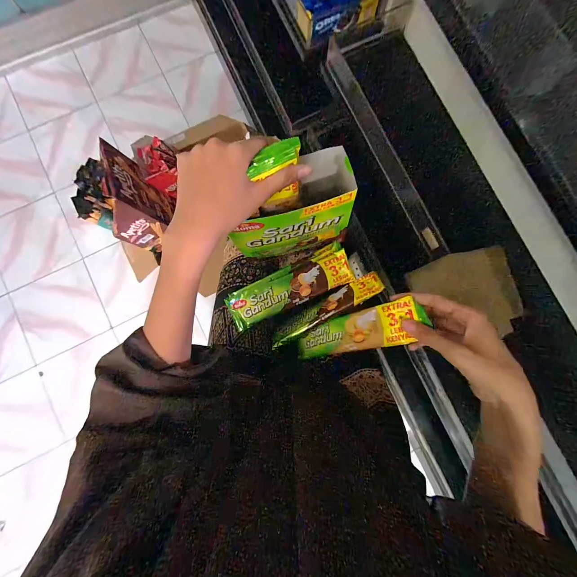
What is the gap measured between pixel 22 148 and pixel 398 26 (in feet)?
4.569

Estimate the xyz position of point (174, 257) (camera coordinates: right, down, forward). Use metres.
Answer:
(-0.107, -0.029, 0.242)

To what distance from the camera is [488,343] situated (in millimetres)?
247

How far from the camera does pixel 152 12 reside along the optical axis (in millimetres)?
1005

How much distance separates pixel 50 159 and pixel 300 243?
1.220 meters

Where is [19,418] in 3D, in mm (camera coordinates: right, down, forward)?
(-962, 463, 922)

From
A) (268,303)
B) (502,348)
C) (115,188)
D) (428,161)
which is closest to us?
(502,348)

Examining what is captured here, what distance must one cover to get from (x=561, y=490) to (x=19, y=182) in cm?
182.8

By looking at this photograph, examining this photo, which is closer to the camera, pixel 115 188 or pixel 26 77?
pixel 115 188

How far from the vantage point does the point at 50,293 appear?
96.1cm

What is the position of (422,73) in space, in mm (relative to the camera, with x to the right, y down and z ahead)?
(258, -416, 499)

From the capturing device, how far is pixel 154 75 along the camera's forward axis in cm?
106.6

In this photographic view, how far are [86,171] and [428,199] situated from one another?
71.4cm

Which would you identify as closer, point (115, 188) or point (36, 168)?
point (115, 188)

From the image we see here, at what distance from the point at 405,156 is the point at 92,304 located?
45.13 inches

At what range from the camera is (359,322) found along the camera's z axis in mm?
336

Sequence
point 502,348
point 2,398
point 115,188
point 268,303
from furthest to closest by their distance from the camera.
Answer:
point 2,398
point 115,188
point 268,303
point 502,348

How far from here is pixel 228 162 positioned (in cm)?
23.6

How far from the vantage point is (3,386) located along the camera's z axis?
0.903 meters

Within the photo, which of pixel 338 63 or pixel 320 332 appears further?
pixel 338 63

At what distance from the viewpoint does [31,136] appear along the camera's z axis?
1.024 metres

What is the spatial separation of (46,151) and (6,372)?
84.5cm

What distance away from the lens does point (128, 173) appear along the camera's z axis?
54.0 cm
